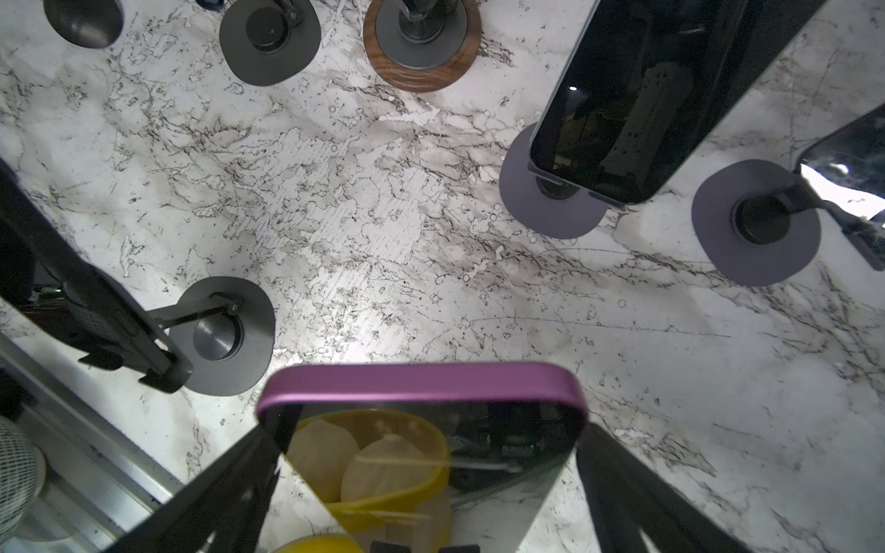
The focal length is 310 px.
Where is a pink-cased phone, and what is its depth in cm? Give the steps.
Pixel: (302, 381)
Edges: (263, 390), (580, 389)
Size in the image = √((580 − 263)² + (390 − 389)²) = 317 px
Real size ≈ 6.5 cm
Depth = focal length × real size / size in the image = 310 × 6.5 / 317 = 6.4 cm
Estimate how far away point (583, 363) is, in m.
0.219
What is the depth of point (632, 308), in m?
0.221
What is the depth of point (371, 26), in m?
0.248
